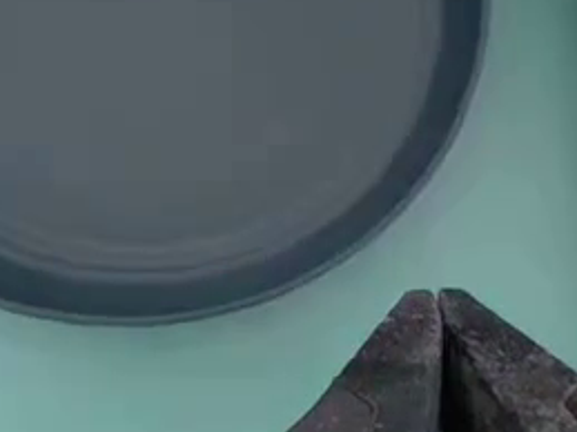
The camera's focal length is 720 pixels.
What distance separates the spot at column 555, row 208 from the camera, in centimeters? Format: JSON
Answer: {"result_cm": 23.1}
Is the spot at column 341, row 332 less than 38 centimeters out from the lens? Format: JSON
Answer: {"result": true}
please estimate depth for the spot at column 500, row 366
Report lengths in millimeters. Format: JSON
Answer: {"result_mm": 75}
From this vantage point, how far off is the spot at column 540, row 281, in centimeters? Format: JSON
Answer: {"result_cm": 22.8}
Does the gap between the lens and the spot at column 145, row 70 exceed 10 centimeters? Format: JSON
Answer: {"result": true}
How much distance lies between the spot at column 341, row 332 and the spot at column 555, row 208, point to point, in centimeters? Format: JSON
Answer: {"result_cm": 8.2}
